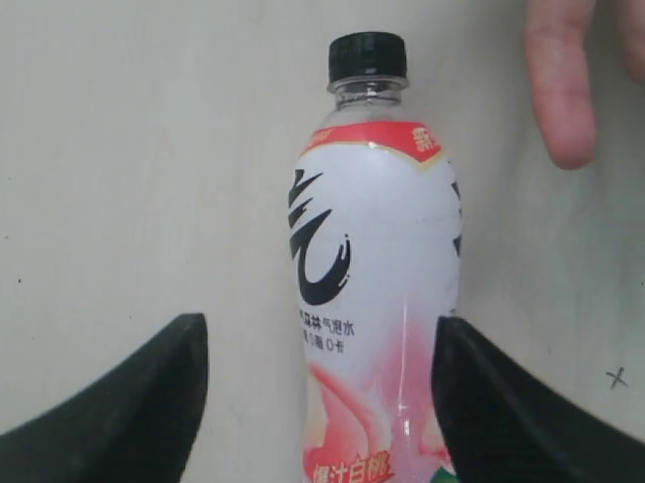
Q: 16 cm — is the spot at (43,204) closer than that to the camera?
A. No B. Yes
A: A. No
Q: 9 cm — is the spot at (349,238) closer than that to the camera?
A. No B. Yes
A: A. No
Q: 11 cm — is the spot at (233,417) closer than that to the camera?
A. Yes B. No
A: B. No
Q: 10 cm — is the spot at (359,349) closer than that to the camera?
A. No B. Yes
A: A. No
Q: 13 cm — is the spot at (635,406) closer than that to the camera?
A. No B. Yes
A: A. No
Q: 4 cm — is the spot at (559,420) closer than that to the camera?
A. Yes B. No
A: B. No
